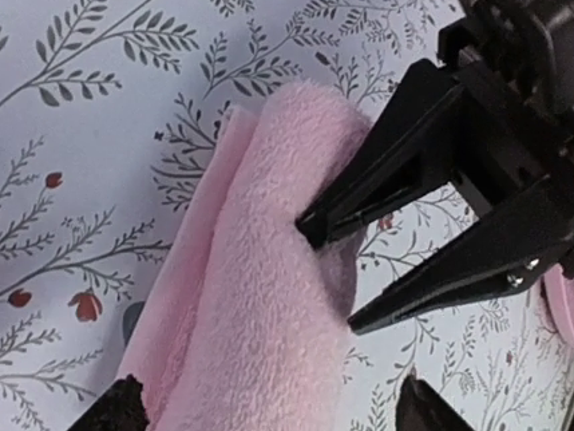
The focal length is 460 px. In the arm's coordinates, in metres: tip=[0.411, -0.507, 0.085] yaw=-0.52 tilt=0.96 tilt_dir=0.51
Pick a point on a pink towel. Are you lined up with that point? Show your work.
Pink towel: pixel (238, 346)
Spot straight below the gripper: (192, 382)
Error right in the picture: about 0.011 m
Error up in the picture: about 0.012 m
Picture right, in the arm's axes = (cos(yaw), sin(yaw)) = (cos(-0.52), sin(-0.52)) = (0.868, -0.497)
Picture up, in the arm's axes = (-sin(yaw), cos(yaw)) = (0.497, 0.868)
Move = error right * picture right + error up * picture up = 0.011 * (0.868, -0.497) + 0.012 * (0.497, 0.868) = (0.016, 0.005) m
Goal = tip + move = (0.411, -0.507) + (0.016, 0.005) = (0.427, -0.502) m
Distance to move = sqrt(0.016^2 + 0.005^2) = 0.017 m
Lined up (within 0.02 m)? 0.017 < 0.02, so yes
